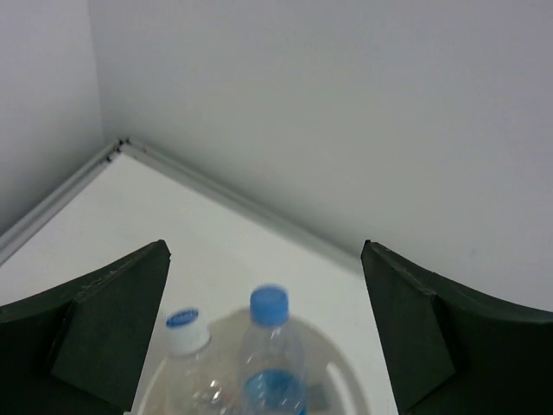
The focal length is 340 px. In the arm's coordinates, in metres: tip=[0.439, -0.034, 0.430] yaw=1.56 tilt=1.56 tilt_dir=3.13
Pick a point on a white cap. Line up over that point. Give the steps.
White cap: at (187, 328)
Going straight down, the gripper lands at: (184, 369)
Offset right in the picture: about -0.008 m
Offset up in the picture: about 0.022 m
Picture right, in the arm's axes = (cos(yaw), sin(yaw)) = (cos(1.56), sin(1.56)) = (0.011, 1.000)
Picture up, in the arm's axes = (-sin(yaw), cos(yaw)) = (-1.000, 0.011)
Move = offset right * picture right + offset up * picture up = -0.008 * (0.011, 1.000) + 0.022 * (-1.000, 0.011) = (-0.022, -0.008) m
Goal = tip + move = (0.439, -0.034) + (-0.022, -0.008) = (0.417, -0.042) m
Distance to move = sqrt((-0.022)^2 + (-0.008)^2) = 0.023 m
Already lined up (within 0.02 m)? 0.023 >= 0.02, so no
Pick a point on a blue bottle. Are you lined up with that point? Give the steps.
Blue bottle: at (265, 341)
Going straight down, the gripper lands at: (184, 369)
Offset right in the picture: about 0.067 m
Offset up in the picture: about 0.025 m
Picture right, in the arm's axes = (cos(yaw), sin(yaw)) = (cos(1.56), sin(1.56)) = (0.011, 1.000)
Picture up, in the arm's axes = (-sin(yaw), cos(yaw)) = (-1.000, 0.011)
Move = offset right * picture right + offset up * picture up = 0.067 * (0.011, 1.000) + 0.025 * (-1.000, 0.011) = (-0.024, 0.067) m
Goal = tip + move = (0.439, -0.034) + (-0.024, 0.067) = (0.415, 0.033) m
Distance to move = sqrt((-0.024)^2 + 0.067^2) = 0.071 m
Lined up (within 0.02 m)? 0.071 >= 0.02, so no
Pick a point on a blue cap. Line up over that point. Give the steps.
Blue cap: at (270, 298)
Going straight down, the gripper lands at: (184, 369)
Offset right in the picture: about 0.049 m
Offset up in the picture: about 0.040 m
Picture right, in the arm's axes = (cos(yaw), sin(yaw)) = (cos(1.56), sin(1.56)) = (0.011, 1.000)
Picture up, in the arm's axes = (-sin(yaw), cos(yaw)) = (-1.000, 0.011)
Move = offset right * picture right + offset up * picture up = 0.049 * (0.011, 1.000) + 0.040 * (-1.000, 0.011) = (-0.039, 0.049) m
Goal = tip + move = (0.439, -0.034) + (-0.039, 0.049) = (0.400, 0.015) m
Distance to move = sqrt((-0.039)^2 + 0.049^2) = 0.063 m
Already lined up (within 0.02 m)? 0.063 >= 0.02, so no
